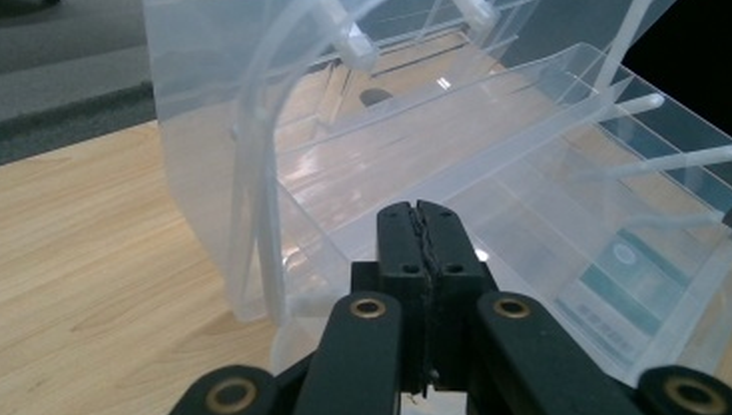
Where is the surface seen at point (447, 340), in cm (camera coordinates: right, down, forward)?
(1.6, 2.5, 8.2)

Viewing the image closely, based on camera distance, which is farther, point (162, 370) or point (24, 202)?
point (24, 202)

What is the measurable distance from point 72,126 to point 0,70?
321mm

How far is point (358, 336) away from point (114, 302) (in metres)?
0.320

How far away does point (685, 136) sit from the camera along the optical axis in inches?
12.49

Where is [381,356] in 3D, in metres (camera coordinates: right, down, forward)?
(0.002, 0.021, 0.061)

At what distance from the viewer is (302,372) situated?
0.067 m

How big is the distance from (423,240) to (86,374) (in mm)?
296

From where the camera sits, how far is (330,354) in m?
0.061

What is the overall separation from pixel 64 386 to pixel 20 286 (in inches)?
3.47

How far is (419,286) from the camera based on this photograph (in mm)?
81

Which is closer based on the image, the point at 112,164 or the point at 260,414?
the point at 260,414

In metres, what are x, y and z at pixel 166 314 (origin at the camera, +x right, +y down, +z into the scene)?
(-0.150, 0.080, 0.323)

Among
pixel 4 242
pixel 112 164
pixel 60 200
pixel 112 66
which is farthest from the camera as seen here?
pixel 112 66

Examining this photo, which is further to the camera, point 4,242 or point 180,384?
point 4,242

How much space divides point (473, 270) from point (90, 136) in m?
1.344

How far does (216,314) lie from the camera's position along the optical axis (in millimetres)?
331

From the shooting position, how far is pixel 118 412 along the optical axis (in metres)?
0.278

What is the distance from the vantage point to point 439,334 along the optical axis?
82mm

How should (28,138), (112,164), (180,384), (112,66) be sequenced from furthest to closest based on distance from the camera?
(112,66) → (28,138) → (112,164) → (180,384)

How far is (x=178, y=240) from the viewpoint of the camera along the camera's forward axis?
0.365 meters

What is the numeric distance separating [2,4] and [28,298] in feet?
5.433

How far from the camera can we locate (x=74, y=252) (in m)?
0.340
